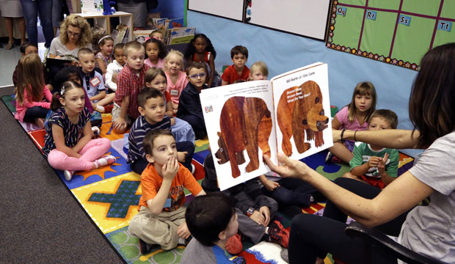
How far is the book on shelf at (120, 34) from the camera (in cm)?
560.2
